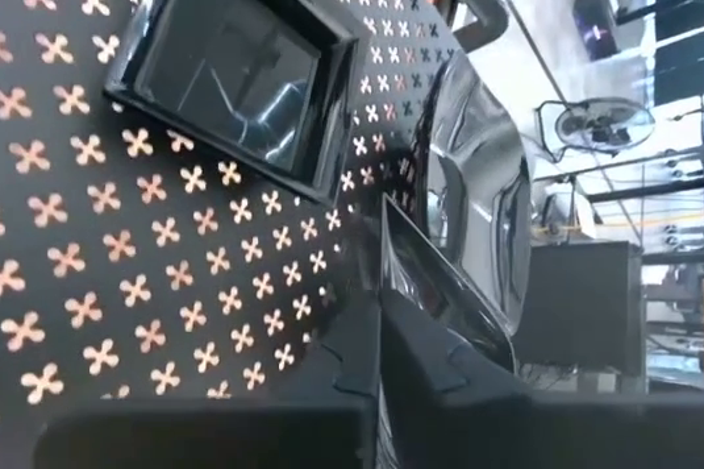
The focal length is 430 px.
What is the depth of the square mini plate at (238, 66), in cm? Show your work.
Actual size ~ 6.2 cm
Edges: (133, 18), (349, 109)
Apparent size = sqrt((349 - 133)**2 + (109 - 18)**2) = 234 px
Distance from the camera = focal length * actual size / apparent size = 430 * 6.2 / 234 = 11.4 cm
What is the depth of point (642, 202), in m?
2.99
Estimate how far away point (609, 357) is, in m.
1.86
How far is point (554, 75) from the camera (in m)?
2.91
